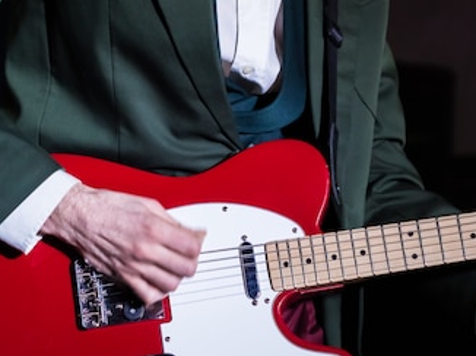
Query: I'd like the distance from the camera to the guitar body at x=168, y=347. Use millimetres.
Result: 1356 millimetres
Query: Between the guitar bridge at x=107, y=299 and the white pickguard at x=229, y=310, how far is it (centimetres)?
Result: 12.8 centimetres
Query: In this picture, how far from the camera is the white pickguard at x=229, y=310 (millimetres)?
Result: 1377 millimetres
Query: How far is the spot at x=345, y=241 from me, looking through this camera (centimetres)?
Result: 141.8 centimetres
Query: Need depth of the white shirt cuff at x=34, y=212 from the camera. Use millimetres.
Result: 1294 millimetres
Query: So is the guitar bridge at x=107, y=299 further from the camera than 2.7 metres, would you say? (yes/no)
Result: no
